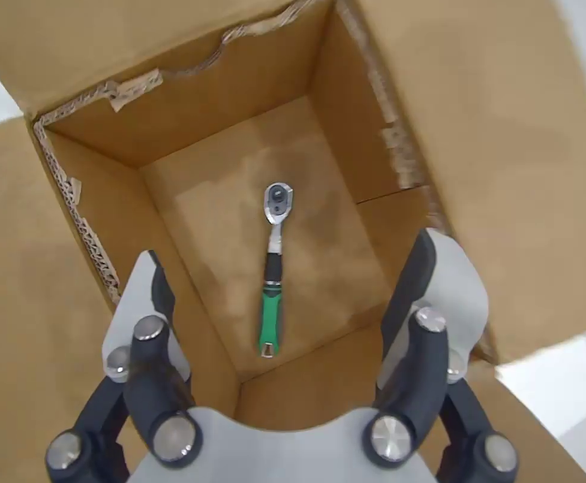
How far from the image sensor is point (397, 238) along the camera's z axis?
11.12 inches

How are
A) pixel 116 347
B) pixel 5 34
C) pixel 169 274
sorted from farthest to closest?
1. pixel 169 274
2. pixel 5 34
3. pixel 116 347

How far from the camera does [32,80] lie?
0.176 m

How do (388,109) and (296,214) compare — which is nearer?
(388,109)

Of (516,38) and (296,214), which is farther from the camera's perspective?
(296,214)

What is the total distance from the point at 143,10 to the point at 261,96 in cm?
13.9

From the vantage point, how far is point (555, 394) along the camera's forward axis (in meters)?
0.402

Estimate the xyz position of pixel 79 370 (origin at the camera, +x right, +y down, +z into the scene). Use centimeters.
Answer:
(-13.9, 8.4, 19.0)

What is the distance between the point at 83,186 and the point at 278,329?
0.241 metres

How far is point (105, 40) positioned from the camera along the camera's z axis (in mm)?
177

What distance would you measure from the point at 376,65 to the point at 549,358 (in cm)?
47.1

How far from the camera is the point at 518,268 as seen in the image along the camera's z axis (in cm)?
20.5

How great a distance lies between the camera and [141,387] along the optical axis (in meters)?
0.071

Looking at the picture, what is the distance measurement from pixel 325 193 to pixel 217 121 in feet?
0.482

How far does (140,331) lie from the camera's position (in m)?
0.084

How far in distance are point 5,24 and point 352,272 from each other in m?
0.365

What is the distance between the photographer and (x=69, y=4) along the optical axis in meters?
0.163

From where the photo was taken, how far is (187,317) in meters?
0.293

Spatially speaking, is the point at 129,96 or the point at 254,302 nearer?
the point at 129,96

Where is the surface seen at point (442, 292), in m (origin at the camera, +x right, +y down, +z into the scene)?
(0.044, 0.016, 0.085)

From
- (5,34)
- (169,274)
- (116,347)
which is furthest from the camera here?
(169,274)

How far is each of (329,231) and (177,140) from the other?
20.0cm

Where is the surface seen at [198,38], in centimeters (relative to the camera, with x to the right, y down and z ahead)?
(-6.5, -13.7, 18.8)
